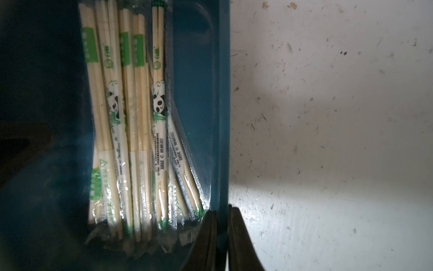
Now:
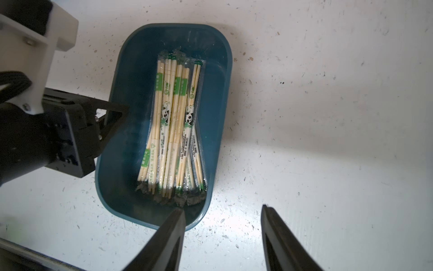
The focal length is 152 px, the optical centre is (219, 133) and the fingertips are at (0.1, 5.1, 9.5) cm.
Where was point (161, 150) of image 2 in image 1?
[118, 167]
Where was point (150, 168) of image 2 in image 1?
[106, 200]
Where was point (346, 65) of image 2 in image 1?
out of view
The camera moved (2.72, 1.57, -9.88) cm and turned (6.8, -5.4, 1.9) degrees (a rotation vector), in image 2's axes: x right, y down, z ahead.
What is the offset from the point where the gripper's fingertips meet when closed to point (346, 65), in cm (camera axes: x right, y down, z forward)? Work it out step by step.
Match in image 1: out of view, so can't triangulate
Depth by eye ≈ 21.9 cm
Right of the camera ≈ 18.4 cm
Down from the camera ≈ -9.1 cm
From the fingertips = (right, down, depth) - fingertips = (18.4, -9.1, 21.9) - (0.1, 5.1, 9.5) = (18.3, -14.2, 12.4) cm
Between the fingers? no
